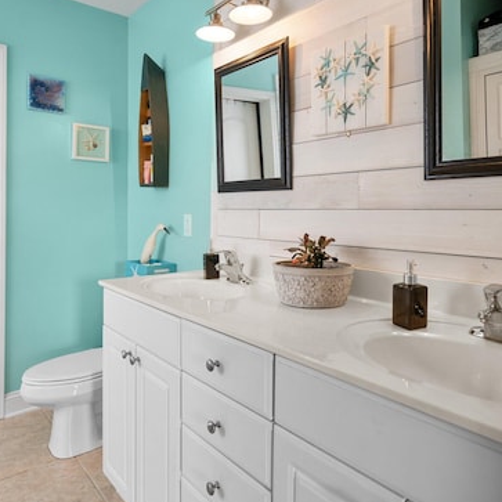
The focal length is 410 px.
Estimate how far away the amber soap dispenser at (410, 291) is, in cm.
101.3
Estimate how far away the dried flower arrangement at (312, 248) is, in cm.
128.1
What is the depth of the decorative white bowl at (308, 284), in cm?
121.0
